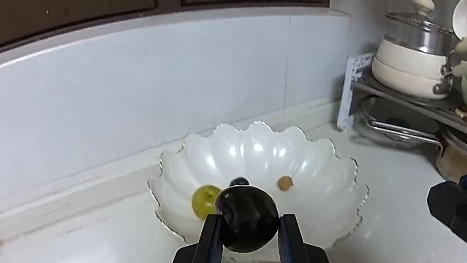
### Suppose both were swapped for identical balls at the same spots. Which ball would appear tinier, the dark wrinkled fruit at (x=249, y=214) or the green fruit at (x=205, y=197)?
the green fruit

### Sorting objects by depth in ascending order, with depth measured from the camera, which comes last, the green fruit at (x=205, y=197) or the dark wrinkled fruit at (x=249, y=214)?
the green fruit

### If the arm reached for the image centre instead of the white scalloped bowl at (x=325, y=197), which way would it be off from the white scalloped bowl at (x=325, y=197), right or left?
left

